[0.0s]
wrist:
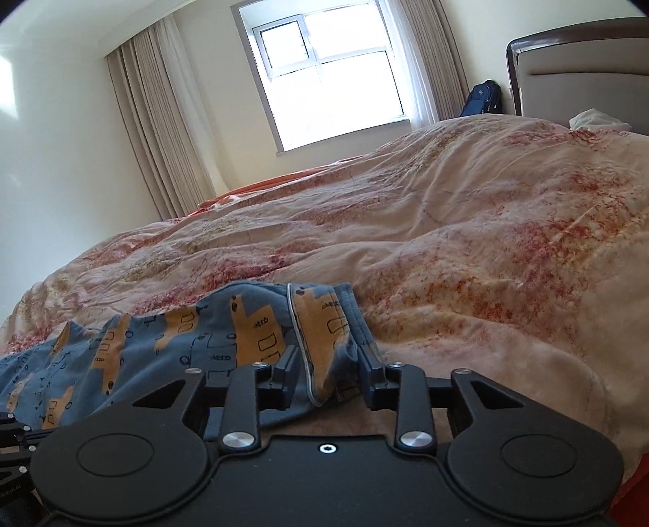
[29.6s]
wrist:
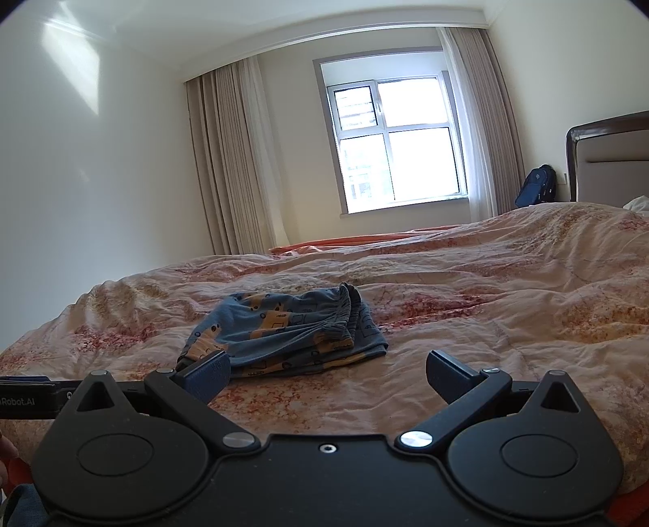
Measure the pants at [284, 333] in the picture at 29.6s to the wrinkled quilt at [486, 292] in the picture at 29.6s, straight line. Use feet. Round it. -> about 1 ft
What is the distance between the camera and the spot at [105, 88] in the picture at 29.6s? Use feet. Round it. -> about 5 ft
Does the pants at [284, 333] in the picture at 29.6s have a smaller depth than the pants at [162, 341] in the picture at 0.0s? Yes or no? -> no
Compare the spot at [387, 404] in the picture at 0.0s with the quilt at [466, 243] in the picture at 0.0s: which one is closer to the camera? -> the spot at [387, 404] in the picture at 0.0s
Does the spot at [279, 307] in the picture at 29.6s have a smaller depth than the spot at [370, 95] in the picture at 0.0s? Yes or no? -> yes
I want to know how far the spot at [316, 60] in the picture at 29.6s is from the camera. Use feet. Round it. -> about 8 ft
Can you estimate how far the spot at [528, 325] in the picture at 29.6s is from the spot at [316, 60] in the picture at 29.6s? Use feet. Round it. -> about 10 ft
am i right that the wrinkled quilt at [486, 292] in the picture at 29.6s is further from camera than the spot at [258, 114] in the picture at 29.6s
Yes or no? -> no
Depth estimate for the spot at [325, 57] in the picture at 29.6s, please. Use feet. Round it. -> about 8 ft
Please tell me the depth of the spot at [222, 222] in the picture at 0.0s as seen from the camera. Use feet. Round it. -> about 2 ft
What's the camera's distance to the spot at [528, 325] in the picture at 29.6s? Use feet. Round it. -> about 1 ft
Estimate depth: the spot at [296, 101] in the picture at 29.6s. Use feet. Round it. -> about 9 ft
